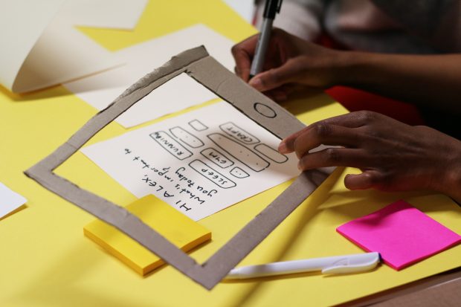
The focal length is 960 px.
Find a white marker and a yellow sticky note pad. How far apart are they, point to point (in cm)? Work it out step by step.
White marker: pixel (309, 267), depth ~ 67.9 cm
Yellow sticky note pad: pixel (156, 221), depth ~ 70.4 cm
Offset across the image ~ 11.5 cm
Depth offset = 70.4 - 67.9 = 2.5 cm
Distance = sqrt(offset across the image**2 + depth offset**2) = sqrt(11.5**2 + 2.5**2) = 11.8 cm
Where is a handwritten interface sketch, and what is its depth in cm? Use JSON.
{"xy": [196, 160], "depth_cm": 78.9}
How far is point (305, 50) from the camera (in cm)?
91.2
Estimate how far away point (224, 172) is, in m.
0.774
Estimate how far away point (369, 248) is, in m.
0.699
